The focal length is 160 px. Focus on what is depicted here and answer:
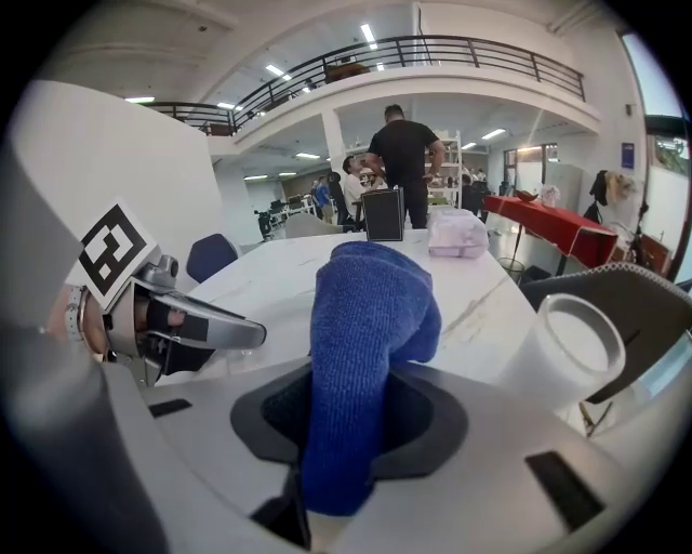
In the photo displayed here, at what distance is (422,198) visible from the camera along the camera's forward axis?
1.307 m

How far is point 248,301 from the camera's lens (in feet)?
0.844

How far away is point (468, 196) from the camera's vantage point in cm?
222.2

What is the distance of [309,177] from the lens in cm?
561.6

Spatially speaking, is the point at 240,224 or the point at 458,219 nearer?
the point at 458,219

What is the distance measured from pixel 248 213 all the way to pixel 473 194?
5.573 meters

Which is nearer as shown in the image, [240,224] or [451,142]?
[451,142]

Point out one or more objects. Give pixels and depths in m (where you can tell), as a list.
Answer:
- cloth (368, 314)
- person (403, 152): 1.102 m
- white cup (561, 352)

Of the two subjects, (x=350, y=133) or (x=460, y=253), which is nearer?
(x=460, y=253)

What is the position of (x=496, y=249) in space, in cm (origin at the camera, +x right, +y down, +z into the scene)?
(187.5, -35.7, 165.3)

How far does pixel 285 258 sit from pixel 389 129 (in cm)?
143.8

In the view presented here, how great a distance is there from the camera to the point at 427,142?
1017 millimetres

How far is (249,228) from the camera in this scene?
4.369 metres

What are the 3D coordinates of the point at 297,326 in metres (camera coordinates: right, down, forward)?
(-0.062, 0.058, 0.184)

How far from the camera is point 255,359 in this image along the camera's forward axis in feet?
0.487

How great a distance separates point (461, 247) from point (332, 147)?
3.082 m

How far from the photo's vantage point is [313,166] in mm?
5281

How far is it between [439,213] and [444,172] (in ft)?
9.651
